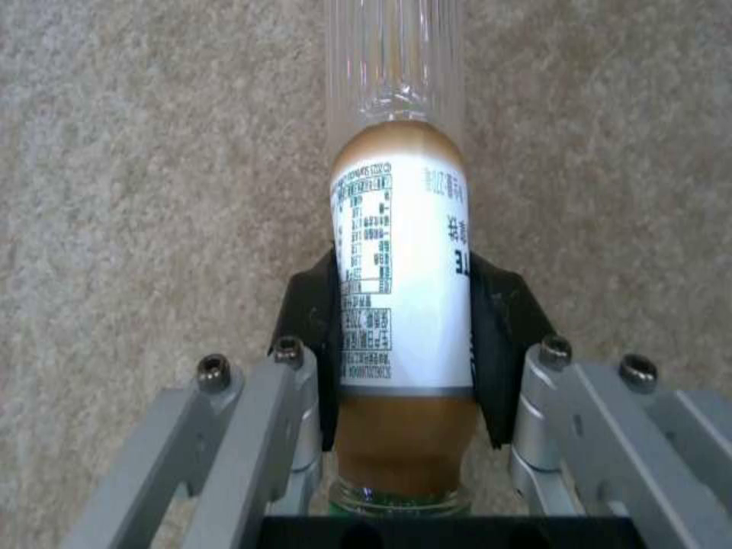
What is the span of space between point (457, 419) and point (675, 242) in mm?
124

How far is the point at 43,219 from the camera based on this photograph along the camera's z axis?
0.556 ft

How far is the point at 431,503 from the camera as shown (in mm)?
100

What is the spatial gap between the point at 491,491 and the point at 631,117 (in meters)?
0.14

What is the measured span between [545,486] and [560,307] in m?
0.08

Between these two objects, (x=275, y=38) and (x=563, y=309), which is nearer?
(x=563, y=309)

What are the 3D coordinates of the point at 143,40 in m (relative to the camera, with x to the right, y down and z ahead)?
(-0.120, -0.095, 0.197)

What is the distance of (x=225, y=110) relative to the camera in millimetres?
183

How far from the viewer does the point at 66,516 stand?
0.446ft

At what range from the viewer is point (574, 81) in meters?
0.18

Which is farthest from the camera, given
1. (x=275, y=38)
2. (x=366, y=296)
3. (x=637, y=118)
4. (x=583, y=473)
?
(x=275, y=38)

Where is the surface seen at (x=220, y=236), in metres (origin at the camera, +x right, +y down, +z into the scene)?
(-0.065, -0.013, 0.164)

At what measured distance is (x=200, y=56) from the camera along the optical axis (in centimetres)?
19.3

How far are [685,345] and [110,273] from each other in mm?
238

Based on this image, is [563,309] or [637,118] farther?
[637,118]

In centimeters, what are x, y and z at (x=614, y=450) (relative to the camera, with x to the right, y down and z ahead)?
(4.1, 2.1, 6.1)

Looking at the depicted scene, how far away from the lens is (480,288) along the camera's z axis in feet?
0.35

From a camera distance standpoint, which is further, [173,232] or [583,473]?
[173,232]

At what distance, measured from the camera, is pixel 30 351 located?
15.3cm

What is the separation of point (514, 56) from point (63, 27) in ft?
0.79

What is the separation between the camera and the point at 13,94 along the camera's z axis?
0.19 meters

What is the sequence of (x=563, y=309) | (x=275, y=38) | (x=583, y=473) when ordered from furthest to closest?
1. (x=275, y=38)
2. (x=563, y=309)
3. (x=583, y=473)
